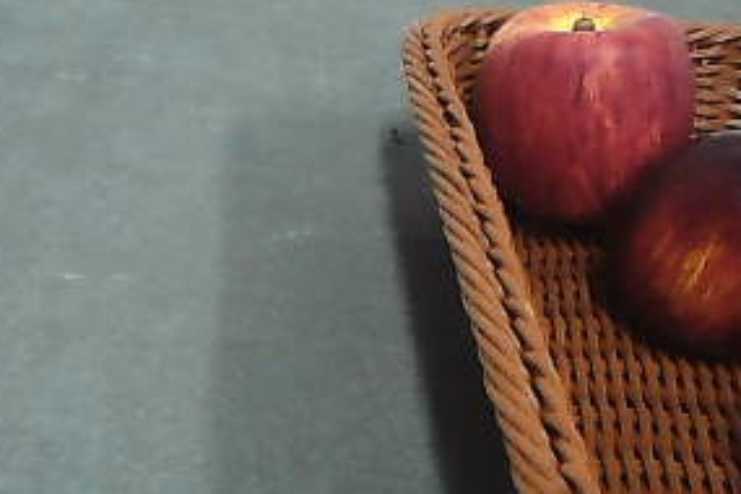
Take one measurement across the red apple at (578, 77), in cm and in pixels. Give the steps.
Actual span ≈ 6.9 cm
Endpoints: (554, 3), (619, 198)
Apparent span = √((619 - 554)² + (198 - 3)²) = 206 px
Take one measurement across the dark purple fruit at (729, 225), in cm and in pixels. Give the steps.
Actual span ≈ 6.4 cm
Endpoints: (729, 131), (729, 357)
Apparent span = 357 - 131 = 226 px
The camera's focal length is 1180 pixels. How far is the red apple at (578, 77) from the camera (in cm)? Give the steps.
Depth = focal length · actual span / apparent span = 1180 · 6.9 / 206 = 39.5 cm
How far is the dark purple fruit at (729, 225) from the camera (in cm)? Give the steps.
Depth = focal length · actual span / apparent span = 1180 · 6.4 / 226 = 33.4 cm
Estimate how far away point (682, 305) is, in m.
0.329
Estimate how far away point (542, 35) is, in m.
0.378
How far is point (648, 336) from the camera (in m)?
0.348
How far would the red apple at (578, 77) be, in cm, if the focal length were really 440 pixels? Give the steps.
Depth = focal length · actual span / apparent span = 440 · 6.9 / 206 = 14.7 cm
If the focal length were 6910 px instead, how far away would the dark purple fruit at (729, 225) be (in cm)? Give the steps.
Depth = focal length · actual span / apparent span = 6910 · 6.4 / 226 = 195.7 cm
